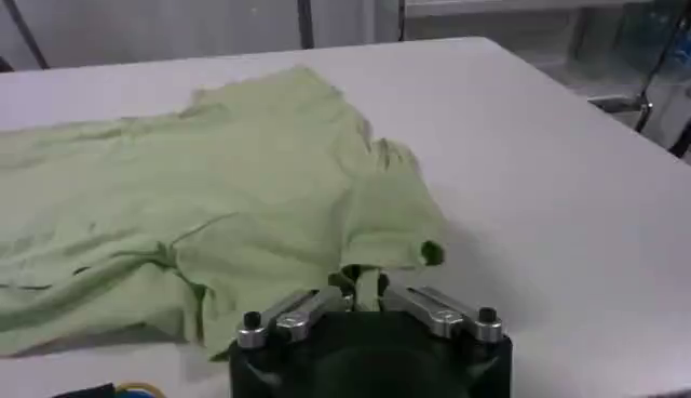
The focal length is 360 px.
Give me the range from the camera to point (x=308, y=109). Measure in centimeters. 36.8 centimeters
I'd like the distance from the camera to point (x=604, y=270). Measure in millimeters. 219 millimeters
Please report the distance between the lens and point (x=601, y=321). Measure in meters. 0.195 meters
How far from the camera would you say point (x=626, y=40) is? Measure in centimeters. 136.2 centimeters
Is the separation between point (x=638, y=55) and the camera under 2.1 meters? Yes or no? Yes
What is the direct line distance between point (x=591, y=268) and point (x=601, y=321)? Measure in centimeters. 3.8 centimeters
